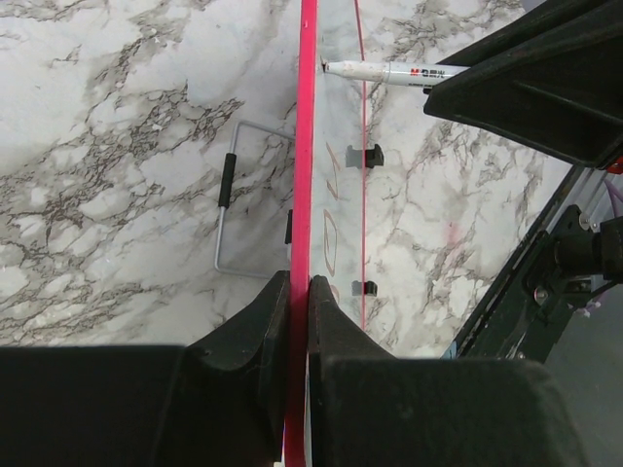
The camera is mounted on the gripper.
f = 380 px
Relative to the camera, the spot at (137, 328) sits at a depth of 12.6 in.
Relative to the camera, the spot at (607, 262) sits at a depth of 19.7 in.
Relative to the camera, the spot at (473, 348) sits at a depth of 19.5 in.
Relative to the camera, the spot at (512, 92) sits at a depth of 6.3 in.
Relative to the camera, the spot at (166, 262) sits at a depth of 13.3 in.
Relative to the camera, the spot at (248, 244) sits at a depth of 14.7 in.
